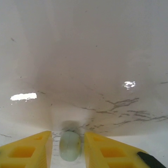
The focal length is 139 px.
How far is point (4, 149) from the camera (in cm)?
6.5
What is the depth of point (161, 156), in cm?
9.9
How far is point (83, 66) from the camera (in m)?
0.072
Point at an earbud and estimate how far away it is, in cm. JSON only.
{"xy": [70, 147], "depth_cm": 9.2}
